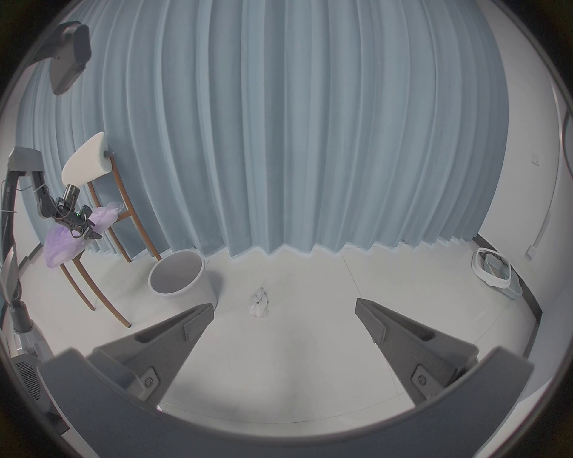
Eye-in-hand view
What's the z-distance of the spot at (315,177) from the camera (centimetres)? 62.0 centimetres.
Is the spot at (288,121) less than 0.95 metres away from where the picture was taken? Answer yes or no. Yes.
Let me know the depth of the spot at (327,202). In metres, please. 0.737 metres.
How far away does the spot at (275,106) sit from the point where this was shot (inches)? 19.1 inches.
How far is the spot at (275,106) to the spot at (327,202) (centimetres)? 47.9 centimetres.
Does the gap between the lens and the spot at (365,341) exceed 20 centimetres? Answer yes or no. Yes.
